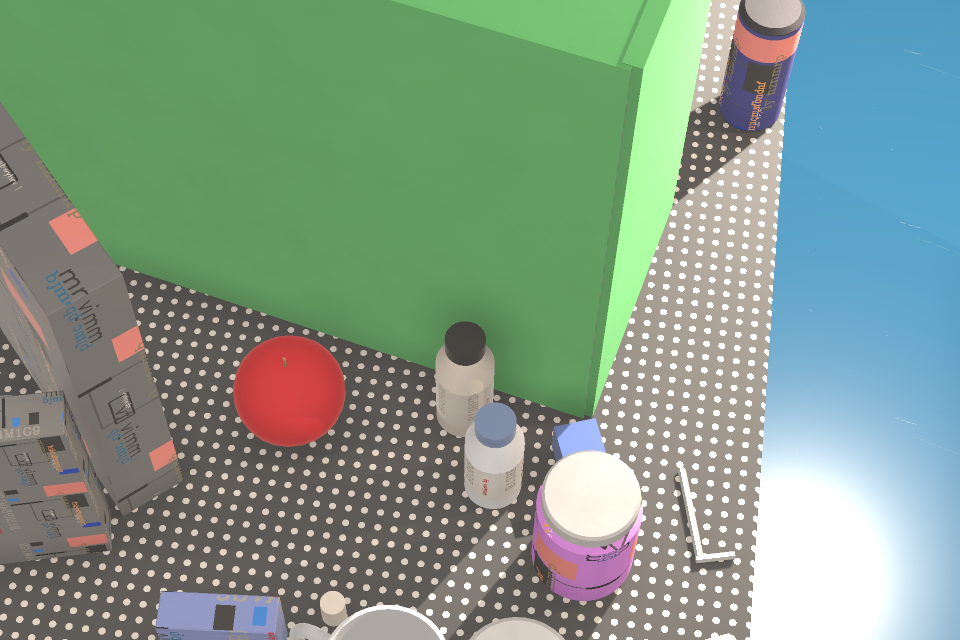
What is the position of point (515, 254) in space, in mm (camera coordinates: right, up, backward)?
(24, 45, -1206)

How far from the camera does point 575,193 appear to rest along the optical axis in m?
1.121

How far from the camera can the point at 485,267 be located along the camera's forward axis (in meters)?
1.234

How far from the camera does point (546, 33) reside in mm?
1016

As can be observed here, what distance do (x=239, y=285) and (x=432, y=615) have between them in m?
0.306

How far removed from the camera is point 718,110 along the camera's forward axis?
1.523 m

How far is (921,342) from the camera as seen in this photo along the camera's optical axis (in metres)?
2.124

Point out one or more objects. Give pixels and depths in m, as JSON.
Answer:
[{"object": "bottle", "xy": [494, 457], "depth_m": 1.261}, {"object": "box", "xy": [219, 617], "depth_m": 1.204}]

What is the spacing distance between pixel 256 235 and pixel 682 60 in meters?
0.346

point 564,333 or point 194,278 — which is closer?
point 564,333

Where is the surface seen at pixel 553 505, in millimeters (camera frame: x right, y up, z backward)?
(50, -127, -1209)

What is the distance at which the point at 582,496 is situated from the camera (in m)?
1.213

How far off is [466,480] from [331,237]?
0.682 ft

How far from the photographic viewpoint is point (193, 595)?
121.2 cm

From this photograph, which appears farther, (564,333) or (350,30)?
(564,333)

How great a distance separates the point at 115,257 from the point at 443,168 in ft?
1.270

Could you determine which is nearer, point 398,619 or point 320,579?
point 398,619

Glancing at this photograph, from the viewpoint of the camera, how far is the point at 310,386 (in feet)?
4.252
